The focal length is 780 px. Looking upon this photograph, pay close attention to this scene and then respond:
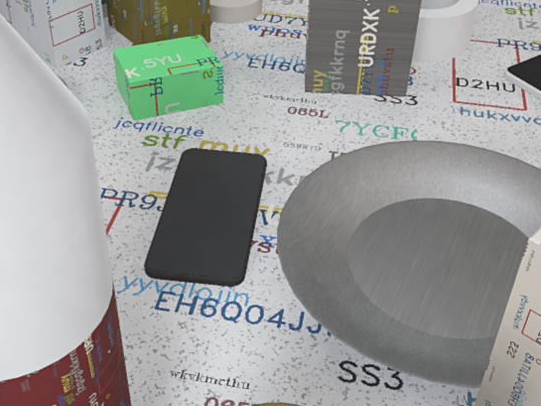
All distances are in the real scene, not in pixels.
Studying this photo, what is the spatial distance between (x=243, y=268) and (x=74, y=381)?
24.0 centimetres

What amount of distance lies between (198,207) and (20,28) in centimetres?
30.7

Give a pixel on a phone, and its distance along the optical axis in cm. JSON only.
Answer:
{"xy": [207, 218], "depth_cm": 57.5}

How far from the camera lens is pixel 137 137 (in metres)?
0.664

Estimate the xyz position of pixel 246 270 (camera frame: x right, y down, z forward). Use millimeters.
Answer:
(-17, 47, 547)

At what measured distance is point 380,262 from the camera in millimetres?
551

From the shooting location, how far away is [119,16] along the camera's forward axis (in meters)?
0.785

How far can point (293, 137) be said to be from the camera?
67.1 cm

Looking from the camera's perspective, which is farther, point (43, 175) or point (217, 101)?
point (217, 101)

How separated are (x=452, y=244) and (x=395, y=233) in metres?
0.041

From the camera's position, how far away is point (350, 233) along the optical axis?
0.573m

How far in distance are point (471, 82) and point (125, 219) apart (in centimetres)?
36.6

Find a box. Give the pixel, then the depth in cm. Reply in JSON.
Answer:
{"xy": [169, 76], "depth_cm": 66.8}

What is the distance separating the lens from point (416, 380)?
47.9 cm

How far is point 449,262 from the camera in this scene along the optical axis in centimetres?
55.3

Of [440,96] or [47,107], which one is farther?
[440,96]

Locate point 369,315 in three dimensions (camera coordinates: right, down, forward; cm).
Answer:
(6.5, 7.3, 50.8)

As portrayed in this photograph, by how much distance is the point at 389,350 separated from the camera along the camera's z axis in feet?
1.558
